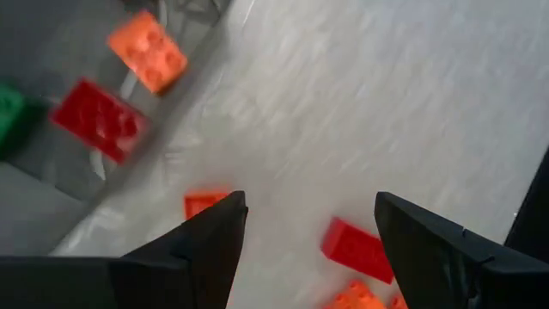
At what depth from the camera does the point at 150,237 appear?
0.218 meters

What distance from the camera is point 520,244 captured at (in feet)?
0.977

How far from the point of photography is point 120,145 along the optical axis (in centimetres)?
17.2

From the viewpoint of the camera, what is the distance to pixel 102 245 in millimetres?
211

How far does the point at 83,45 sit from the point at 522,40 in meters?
0.390

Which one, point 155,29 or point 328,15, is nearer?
point 155,29

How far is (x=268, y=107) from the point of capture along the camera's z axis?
22.7 cm

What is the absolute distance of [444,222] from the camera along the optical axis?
76 mm

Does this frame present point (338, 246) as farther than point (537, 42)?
No

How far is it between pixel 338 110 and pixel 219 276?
0.191 metres

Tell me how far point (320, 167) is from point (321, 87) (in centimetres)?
6.8

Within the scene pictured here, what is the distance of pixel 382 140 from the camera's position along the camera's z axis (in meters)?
0.252

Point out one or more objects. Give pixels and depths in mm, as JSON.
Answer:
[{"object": "red brick", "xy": [358, 250], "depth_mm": 224}]

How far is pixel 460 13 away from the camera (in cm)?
25.6

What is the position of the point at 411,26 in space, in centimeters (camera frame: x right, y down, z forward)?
(12.3, -11.4, 24.7)

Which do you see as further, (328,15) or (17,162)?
(328,15)

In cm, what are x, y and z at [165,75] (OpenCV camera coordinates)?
(-7.0, -5.1, 17.9)

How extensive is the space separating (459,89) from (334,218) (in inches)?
6.78
